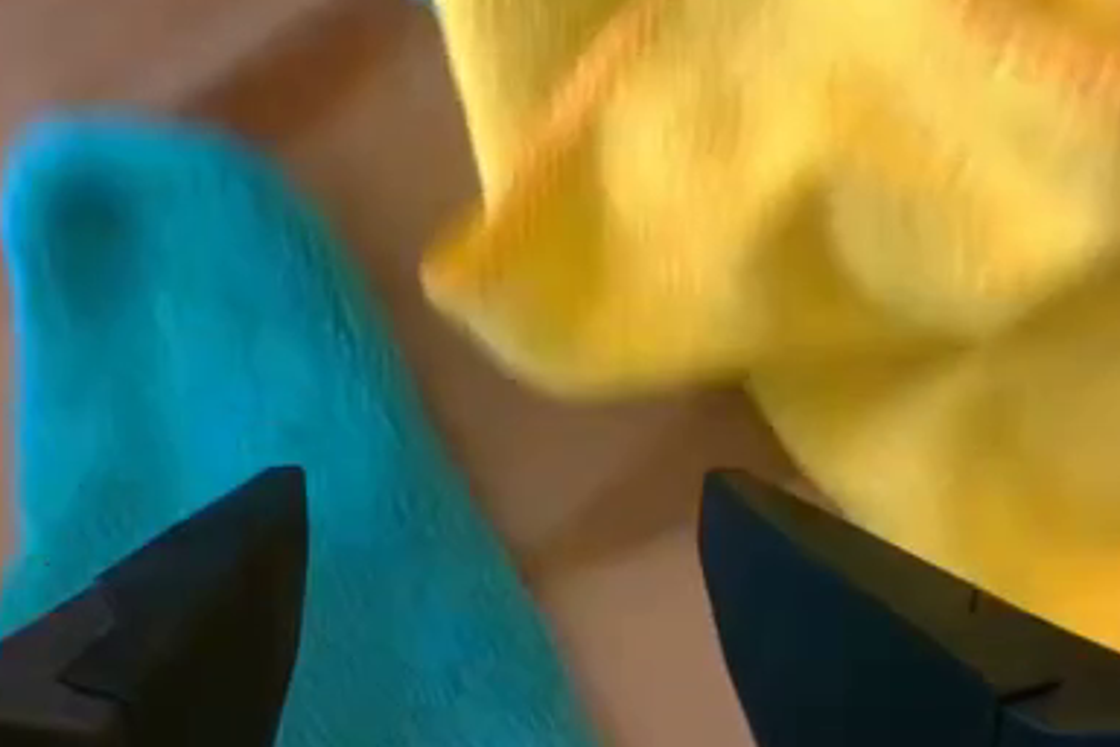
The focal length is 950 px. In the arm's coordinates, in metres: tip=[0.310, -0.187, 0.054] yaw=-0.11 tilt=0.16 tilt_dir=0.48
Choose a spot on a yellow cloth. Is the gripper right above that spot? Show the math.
Yellow cloth: at (905, 80)
Spot straight below the gripper: (441, 368)
Gap right in the image ≈ 0.051 m
Gap up in the image ≈ 0.049 m
Image right, in the arm's axes = (cos(yaw), sin(yaw)) = (cos(-0.11), sin(-0.11)) = (0.994, -0.110)
Image up, in the arm's axes = (-sin(yaw), cos(yaw)) = (0.110, 0.994)
Move = gap right × image right + gap up × image up = 0.051 × (0.994, -0.110) + 0.049 × (0.110, 0.994) = (0.056, 0.043) m
Goal = tip + move = (0.310, -0.187) + (0.056, 0.043) = (0.366, -0.144) m
Length of the move = √(0.056² + 0.043²) = 0.071 m
Lined up (within 0.02 m)? 0.071 ≥ 0.02, so no
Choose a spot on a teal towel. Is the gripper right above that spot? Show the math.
Teal towel: at (211, 369)
Spot straight below the gripper: (441, 368)
Gap right in the image ≈ -0.039 m
Gap up in the image ≈ 0.006 m
Image right, in the arm's axes = (cos(yaw), sin(yaw)) = (cos(-0.11), sin(-0.11)) = (0.994, -0.110)
Image up, in the arm's axes = (-sin(yaw), cos(yaw)) = (0.110, 0.994)
Move = gap right × image right + gap up × image up = -0.039 × (0.994, -0.110) + 0.006 × (0.110, 0.994) = (-0.038, 0.010) m
Goal = tip + move = (0.310, -0.187) + (-0.038, 0.010) = (0.272, -0.177) m
Length of the move = √((-0.038)² + 0.010²) = 0.039 m
Lined up (within 0.02 m)? 0.039 ≥ 0.02, so no
